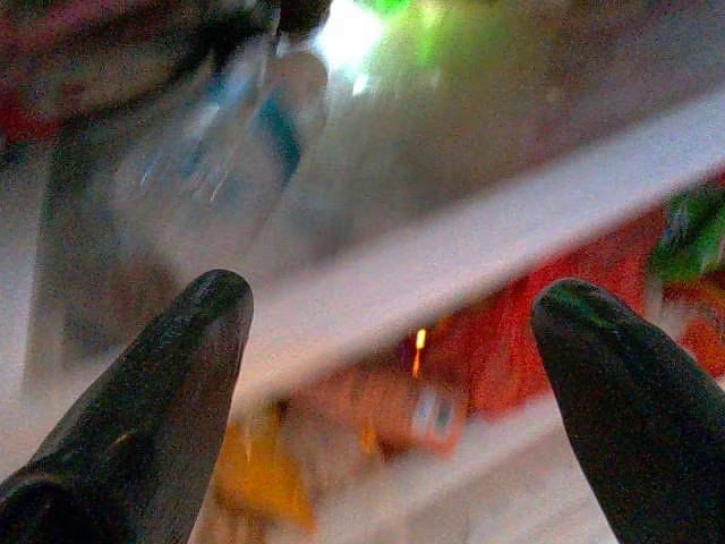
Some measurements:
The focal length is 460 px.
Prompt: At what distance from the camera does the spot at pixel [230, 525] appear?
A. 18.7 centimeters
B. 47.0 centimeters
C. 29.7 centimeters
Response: C

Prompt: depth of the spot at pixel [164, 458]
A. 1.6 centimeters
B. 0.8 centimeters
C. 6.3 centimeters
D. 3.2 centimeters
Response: C

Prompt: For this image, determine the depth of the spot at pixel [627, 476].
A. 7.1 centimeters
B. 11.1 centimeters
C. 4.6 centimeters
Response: A

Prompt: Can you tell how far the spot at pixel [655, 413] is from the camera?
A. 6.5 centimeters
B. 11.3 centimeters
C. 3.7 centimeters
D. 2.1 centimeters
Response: A

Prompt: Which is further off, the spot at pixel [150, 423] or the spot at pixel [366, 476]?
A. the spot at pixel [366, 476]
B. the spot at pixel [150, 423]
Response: A

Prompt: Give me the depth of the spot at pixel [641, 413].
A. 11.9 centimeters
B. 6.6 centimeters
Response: B

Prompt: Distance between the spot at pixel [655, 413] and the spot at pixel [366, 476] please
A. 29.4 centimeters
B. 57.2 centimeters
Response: A

